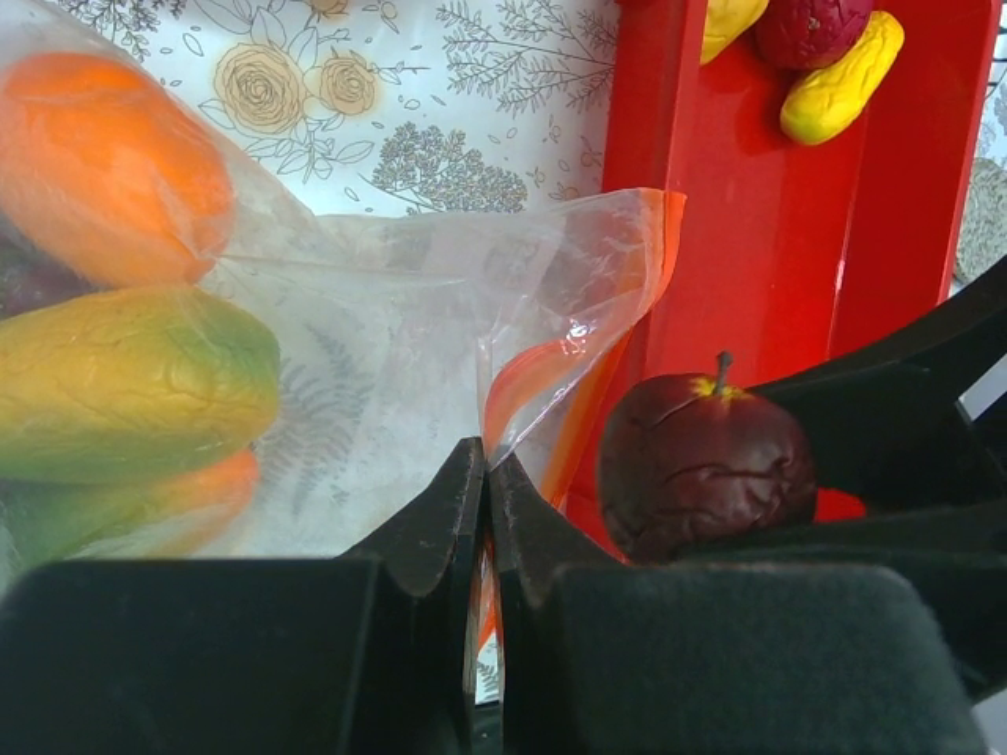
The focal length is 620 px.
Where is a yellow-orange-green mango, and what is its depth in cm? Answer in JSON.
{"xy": [151, 381], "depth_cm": 18.8}
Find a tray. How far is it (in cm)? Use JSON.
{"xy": [815, 250], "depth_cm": 48.0}
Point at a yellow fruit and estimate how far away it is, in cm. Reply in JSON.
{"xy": [726, 30], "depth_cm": 34.0}
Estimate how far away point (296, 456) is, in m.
0.311
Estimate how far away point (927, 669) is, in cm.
2.9
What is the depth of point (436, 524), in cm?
9.1
